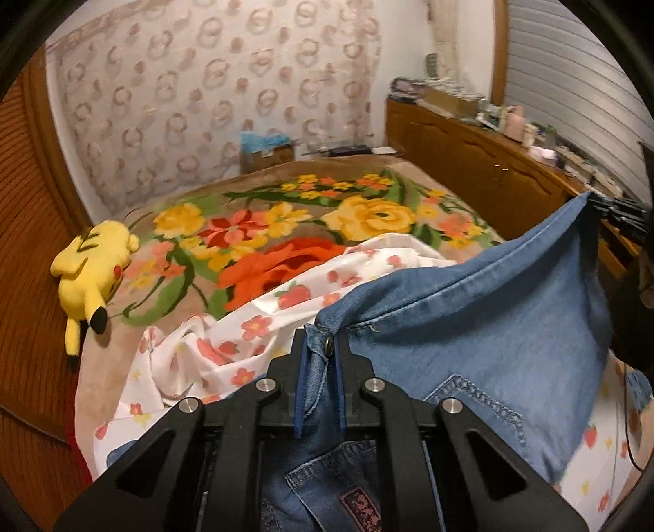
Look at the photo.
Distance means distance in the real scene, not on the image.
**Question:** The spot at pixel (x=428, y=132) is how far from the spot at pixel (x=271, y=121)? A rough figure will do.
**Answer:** 3 feet.

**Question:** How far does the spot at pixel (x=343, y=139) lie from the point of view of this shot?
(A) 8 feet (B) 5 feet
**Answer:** (B) 5 feet

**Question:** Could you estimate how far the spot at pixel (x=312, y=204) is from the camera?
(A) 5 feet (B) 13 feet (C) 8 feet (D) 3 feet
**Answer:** (D) 3 feet

